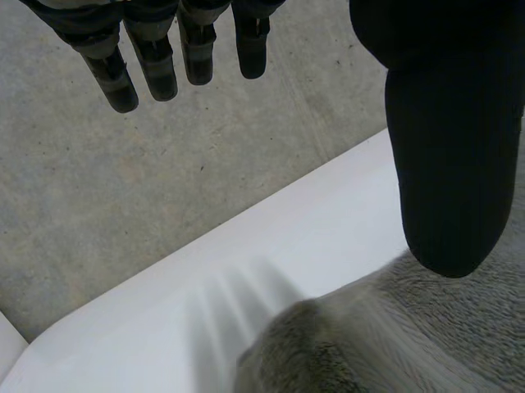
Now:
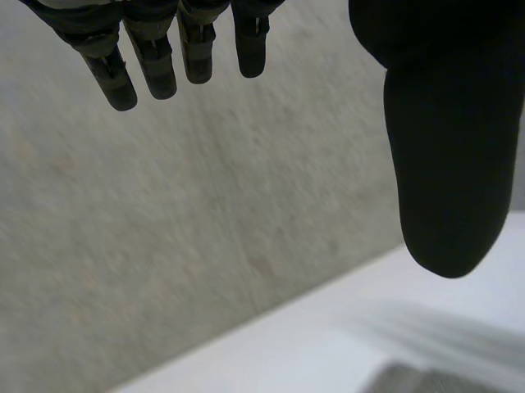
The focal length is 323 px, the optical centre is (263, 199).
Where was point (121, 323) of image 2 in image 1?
[179, 179]
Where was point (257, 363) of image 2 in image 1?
[340, 189]
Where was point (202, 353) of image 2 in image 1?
[270, 202]
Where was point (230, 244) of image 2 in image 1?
[282, 82]
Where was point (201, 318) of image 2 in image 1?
[262, 169]
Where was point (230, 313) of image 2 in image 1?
[292, 161]
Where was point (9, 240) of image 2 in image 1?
[35, 93]
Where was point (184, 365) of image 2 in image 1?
[254, 213]
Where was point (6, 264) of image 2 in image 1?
[41, 120]
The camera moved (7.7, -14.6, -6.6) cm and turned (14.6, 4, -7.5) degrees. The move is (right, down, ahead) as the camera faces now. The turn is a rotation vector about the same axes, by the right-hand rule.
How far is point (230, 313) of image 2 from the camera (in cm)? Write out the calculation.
Match in image 1: (292, 161)
Lens distortion: small
Without the rotation = (292, 161) rotated by (-14.6, -4, 7.5) degrees = (269, 246)
Parallax in y = 246 − 313 = -67 px
Pixels from centre = 246 − 199 = 47 px
Depth = (focal length × move down − pixels from centre × move ahead) / parallax = (323 × (-14.6) − 47 × (-6.6)) / (-67) = (-4715.8 − (-310.2)) / (-67) = -4405.6 / (-67) = 65.8 cm
